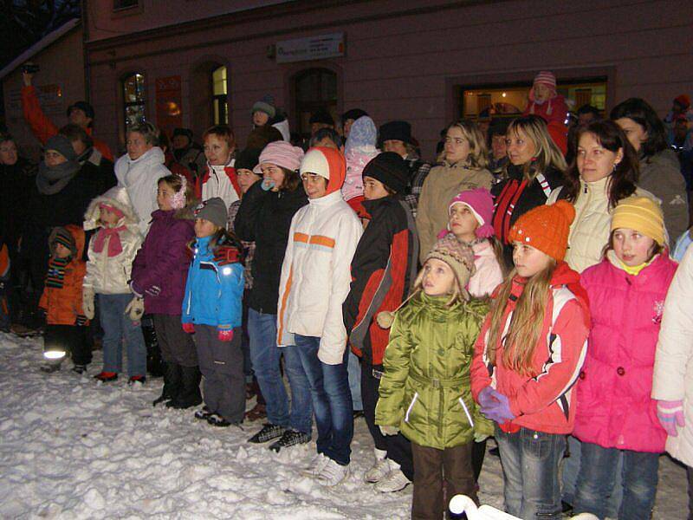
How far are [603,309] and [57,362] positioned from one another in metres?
5.41

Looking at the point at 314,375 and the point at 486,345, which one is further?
the point at 314,375

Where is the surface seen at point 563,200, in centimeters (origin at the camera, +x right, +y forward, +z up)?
(124, 351, 34)

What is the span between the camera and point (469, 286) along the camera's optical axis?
366cm

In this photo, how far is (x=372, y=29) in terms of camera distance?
11547 mm

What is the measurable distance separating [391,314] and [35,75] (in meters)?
20.9

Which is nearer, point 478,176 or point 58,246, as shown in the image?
point 478,176

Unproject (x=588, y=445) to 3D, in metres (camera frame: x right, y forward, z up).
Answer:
(1.25, 3.17, -0.96)

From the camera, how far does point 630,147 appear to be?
359cm

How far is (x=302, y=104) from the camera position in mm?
13328

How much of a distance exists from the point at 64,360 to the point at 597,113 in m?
6.70

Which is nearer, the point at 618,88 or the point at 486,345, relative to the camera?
the point at 486,345

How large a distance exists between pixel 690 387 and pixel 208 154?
14.0ft

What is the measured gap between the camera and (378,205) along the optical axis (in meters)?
3.91

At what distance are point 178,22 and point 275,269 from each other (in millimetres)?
12979

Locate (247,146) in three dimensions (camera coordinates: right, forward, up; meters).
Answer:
(-0.85, 5.28, 0.97)

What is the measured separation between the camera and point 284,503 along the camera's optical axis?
3.71 m

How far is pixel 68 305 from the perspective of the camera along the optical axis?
6262 mm

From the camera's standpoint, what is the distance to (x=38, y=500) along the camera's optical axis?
384 cm

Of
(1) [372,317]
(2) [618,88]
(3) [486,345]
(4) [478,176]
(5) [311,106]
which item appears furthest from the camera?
(5) [311,106]

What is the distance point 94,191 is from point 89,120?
84.2 inches

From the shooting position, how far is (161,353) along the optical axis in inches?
219

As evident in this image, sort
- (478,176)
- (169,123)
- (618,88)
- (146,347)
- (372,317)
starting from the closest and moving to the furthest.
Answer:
(372,317)
(478,176)
(146,347)
(618,88)
(169,123)
